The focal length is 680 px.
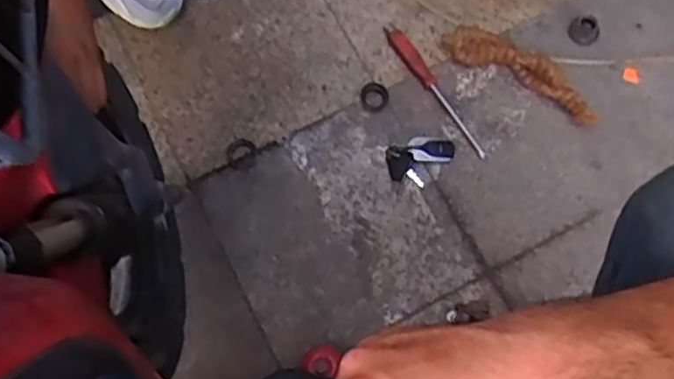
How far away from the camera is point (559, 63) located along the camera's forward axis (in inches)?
37.83

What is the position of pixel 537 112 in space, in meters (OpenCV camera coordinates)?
(0.284, -0.109, 0.959)

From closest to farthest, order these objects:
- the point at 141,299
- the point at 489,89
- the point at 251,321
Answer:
1. the point at 141,299
2. the point at 251,321
3. the point at 489,89

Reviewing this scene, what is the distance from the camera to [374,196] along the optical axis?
3.029 feet

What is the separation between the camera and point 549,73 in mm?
949

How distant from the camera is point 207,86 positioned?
97.2 centimetres

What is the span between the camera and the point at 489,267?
2.949ft

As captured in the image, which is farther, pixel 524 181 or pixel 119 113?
pixel 524 181

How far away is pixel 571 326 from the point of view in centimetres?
35.0

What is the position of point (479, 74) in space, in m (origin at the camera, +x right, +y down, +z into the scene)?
(0.204, -0.164, 0.969)

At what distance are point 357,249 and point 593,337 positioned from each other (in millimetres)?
567

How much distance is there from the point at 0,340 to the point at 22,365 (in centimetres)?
1.5

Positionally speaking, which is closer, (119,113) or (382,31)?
(119,113)

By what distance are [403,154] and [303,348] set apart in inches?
11.40

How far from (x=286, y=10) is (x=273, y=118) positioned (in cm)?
16.8

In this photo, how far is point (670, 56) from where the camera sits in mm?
1009

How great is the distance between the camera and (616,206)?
36.09 inches

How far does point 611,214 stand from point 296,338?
17.97 inches

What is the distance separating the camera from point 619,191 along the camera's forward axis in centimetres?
91.1

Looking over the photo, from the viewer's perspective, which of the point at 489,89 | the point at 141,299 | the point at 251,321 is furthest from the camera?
the point at 489,89

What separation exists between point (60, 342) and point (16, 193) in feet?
0.645

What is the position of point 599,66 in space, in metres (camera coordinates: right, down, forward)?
(0.381, -0.178, 0.978)

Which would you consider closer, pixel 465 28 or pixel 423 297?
pixel 423 297
